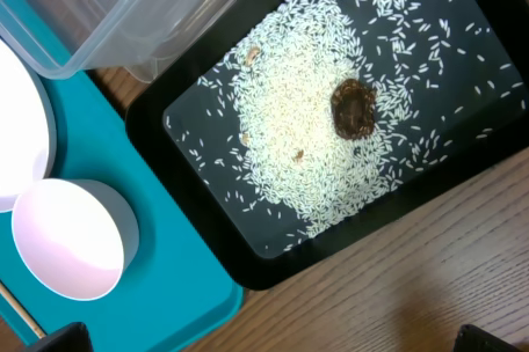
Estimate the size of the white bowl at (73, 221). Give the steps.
True size ≈ 12.3 cm
Edge pixels: (17, 200), (127, 267)
Size in the image = sqrt((127 - 17)^2 + (267 - 200)^2) = 129 px
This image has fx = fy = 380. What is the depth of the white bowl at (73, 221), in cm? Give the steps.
Depth = focal length * true size / size in the image = 380 * 12.3 / 129 = 36.2 cm
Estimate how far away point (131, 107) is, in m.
0.295
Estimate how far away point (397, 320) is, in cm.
34.1
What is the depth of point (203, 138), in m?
0.331
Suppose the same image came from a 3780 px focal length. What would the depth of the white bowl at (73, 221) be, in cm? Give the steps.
Depth = focal length * true size / size in the image = 3780 * 12.3 / 129 = 360.4 cm
